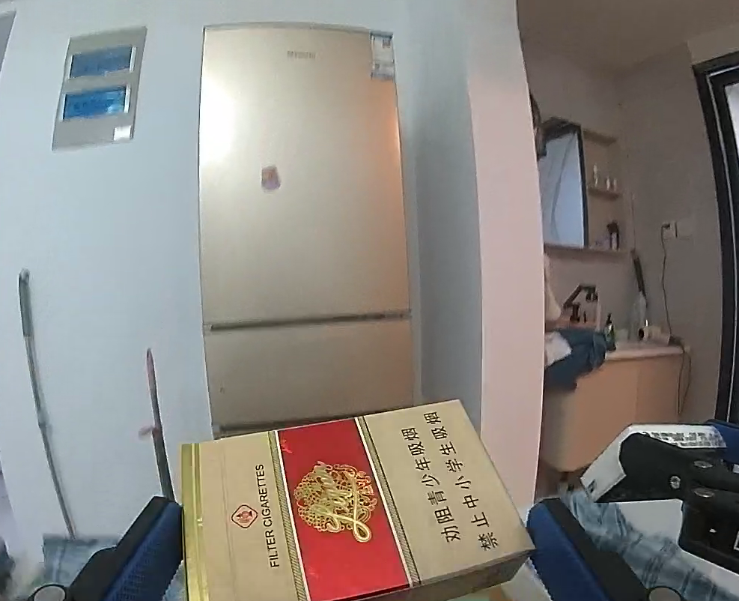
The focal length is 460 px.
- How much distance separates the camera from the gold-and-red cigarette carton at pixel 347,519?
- 0.10 m
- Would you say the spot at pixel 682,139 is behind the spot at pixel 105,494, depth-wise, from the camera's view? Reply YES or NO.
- YES
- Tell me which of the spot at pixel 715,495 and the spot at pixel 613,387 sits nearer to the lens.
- the spot at pixel 715,495
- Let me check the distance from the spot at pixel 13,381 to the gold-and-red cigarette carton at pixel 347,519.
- 1.80 m
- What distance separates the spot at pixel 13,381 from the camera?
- 1.31 m
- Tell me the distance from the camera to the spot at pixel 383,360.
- 1.18 m
